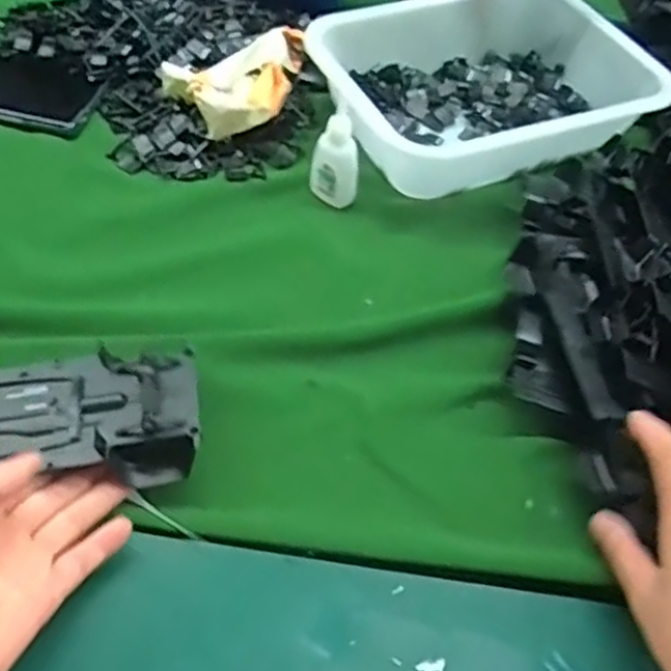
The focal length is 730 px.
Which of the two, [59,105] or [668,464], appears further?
[59,105]

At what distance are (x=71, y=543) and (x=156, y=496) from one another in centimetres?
4.5

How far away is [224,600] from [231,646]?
0.067ft

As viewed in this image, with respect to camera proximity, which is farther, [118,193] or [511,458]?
[118,193]

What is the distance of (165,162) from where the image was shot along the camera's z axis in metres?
0.529

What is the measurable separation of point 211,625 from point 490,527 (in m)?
0.146

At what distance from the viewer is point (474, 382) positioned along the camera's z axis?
426mm

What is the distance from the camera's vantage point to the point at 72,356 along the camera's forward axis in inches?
15.56

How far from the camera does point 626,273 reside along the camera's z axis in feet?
1.374

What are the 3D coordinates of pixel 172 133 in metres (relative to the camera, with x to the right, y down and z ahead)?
(-0.119, -0.147, 0.535)

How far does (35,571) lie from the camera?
0.317 m

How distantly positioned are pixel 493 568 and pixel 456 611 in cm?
2.9

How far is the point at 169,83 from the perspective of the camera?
0.532m

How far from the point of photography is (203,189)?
0.520m

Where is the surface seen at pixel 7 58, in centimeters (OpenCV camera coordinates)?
(-25.8, -21.8, 57.9)

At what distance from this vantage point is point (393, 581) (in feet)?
1.167

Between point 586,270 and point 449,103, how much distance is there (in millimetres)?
221

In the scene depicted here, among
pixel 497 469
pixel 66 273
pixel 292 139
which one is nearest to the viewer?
pixel 497 469

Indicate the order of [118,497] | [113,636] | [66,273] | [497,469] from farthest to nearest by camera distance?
[66,273], [497,469], [118,497], [113,636]

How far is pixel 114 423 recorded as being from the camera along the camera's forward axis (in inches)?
14.22

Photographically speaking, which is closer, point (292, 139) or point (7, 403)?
point (7, 403)

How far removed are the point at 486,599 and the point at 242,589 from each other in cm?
11.7

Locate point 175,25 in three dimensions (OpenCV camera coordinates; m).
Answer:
(-0.123, -0.239, 0.567)
